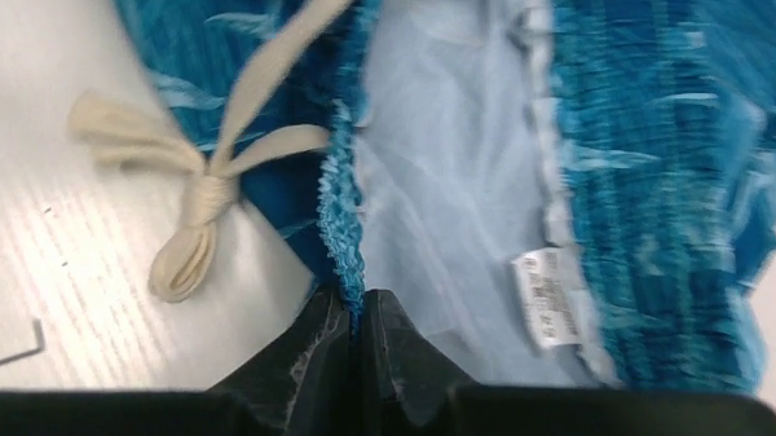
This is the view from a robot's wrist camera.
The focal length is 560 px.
Along the approach direction, how far is the cream drawstring bow at 210,172 past the fingertips in centimetres? Number only.
Answer: 4.8
how far left-right is the cream drawstring bow at 210,172 relative to the hand
(in centimetres) Number only. Use signs: + is left.
Answer: 4.7
